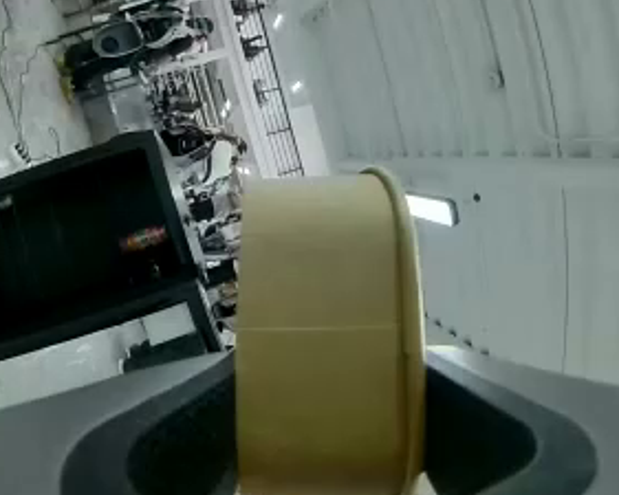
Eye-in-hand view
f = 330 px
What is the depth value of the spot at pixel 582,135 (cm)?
127.6 centimeters
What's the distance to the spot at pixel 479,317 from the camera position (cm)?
266.0 centimeters
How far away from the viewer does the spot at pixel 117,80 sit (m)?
2.843 meters
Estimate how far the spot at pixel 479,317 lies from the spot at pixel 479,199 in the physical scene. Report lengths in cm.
109.4 centimeters
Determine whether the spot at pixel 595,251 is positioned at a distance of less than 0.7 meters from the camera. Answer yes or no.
no
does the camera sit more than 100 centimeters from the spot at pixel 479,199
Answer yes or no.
yes
